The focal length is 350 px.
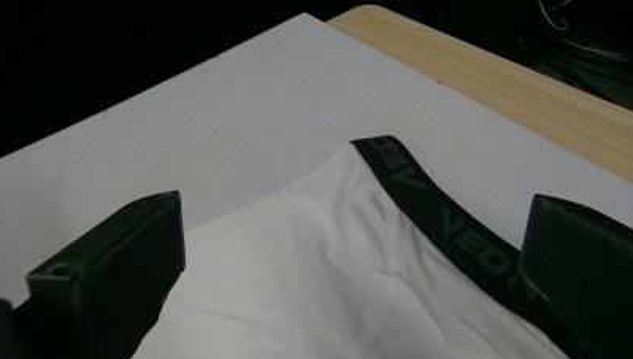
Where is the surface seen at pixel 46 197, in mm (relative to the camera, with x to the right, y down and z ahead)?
(-216, 15, 274)

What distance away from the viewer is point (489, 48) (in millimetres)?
1210

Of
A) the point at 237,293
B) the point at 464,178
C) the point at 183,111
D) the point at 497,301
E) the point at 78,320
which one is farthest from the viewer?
the point at 183,111

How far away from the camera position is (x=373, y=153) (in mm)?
234

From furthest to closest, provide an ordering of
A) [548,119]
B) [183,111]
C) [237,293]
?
1. [183,111]
2. [548,119]
3. [237,293]

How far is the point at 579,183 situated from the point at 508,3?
1161 millimetres

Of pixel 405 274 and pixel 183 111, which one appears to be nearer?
pixel 405 274

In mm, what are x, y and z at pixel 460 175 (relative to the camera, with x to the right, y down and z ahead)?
(99, -3, 236)

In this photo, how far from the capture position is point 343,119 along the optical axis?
0.287 meters

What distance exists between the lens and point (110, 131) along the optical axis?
318 millimetres

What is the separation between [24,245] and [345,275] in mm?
231

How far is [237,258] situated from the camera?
21.8 cm

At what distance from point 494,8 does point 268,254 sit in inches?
48.96

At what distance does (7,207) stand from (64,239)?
0.244 ft

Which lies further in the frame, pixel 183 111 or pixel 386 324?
pixel 183 111

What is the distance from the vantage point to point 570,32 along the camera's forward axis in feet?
4.083

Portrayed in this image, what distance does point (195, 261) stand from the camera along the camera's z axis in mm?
221

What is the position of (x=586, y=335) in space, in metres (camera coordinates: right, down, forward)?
(0.056, 0.032, 0.071)

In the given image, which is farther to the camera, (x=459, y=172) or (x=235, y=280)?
(x=459, y=172)

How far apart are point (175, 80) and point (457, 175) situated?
0.291 meters

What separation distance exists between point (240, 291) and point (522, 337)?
0.490 ft

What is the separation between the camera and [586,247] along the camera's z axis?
7.0cm

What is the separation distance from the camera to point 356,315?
184 mm
